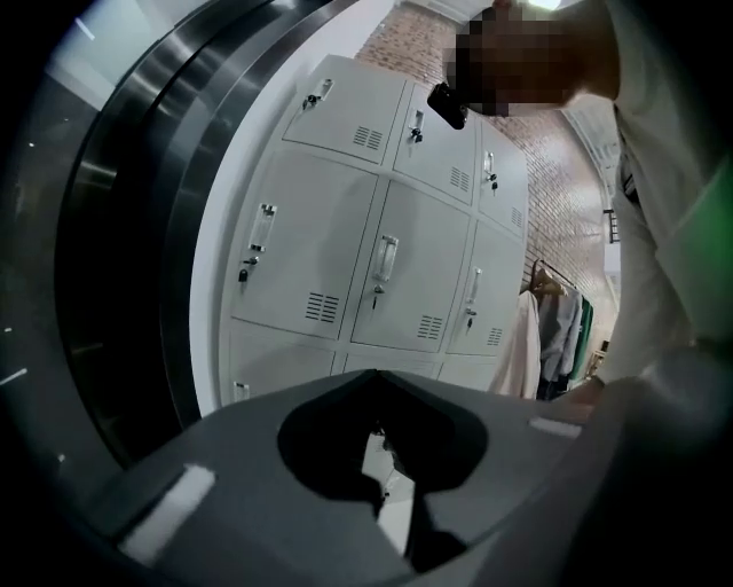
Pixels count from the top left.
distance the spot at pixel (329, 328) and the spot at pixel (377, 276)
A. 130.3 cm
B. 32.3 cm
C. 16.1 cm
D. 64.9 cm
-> C
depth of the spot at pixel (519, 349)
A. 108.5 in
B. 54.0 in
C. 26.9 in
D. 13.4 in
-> C
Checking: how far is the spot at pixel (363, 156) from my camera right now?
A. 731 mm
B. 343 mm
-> B
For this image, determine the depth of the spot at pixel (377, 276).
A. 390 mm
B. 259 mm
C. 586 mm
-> A
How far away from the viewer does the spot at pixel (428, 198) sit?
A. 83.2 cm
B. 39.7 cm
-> B
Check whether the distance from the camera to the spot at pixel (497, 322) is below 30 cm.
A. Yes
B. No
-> B
